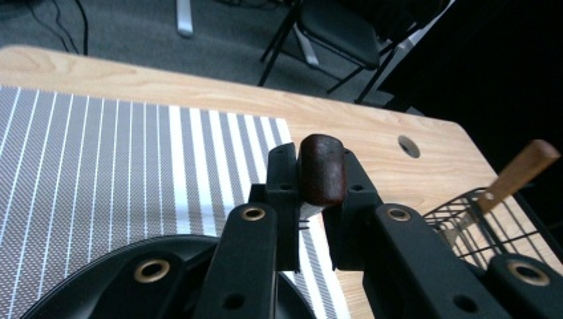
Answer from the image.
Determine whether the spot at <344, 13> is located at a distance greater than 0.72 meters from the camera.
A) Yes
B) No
A)
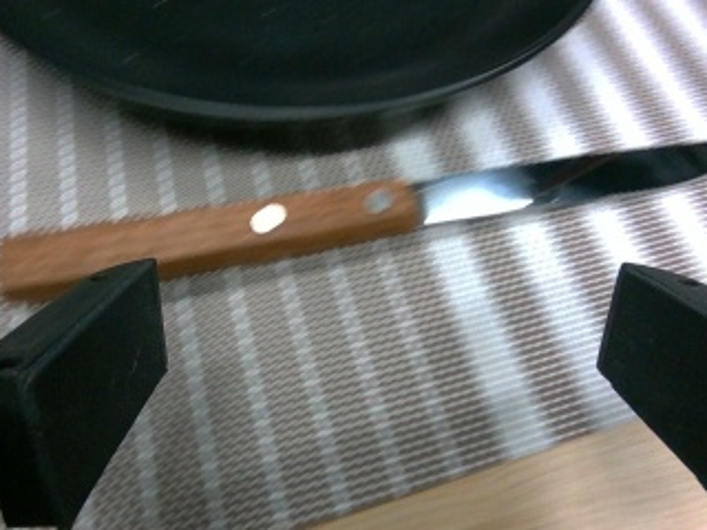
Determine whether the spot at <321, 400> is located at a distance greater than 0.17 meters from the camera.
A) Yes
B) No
B)
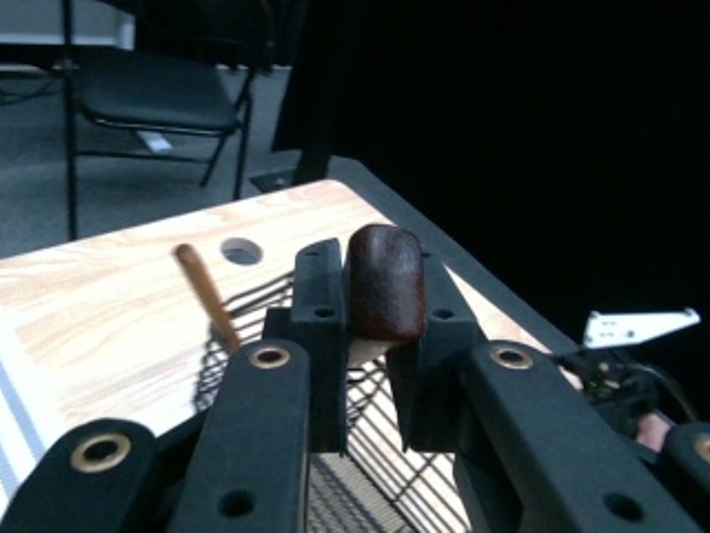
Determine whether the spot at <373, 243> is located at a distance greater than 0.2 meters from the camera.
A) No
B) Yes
A)
